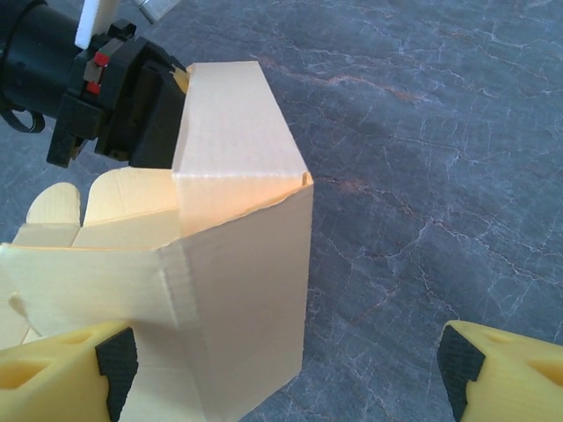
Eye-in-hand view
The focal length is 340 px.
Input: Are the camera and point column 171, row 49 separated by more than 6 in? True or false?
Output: true
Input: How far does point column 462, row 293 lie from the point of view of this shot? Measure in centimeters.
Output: 21.7 cm
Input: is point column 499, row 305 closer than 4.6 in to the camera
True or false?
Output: false
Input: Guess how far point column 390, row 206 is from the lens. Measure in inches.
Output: 9.9 in
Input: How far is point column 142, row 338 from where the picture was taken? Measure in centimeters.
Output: 9.8 cm
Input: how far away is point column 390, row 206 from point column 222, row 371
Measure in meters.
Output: 0.178 m
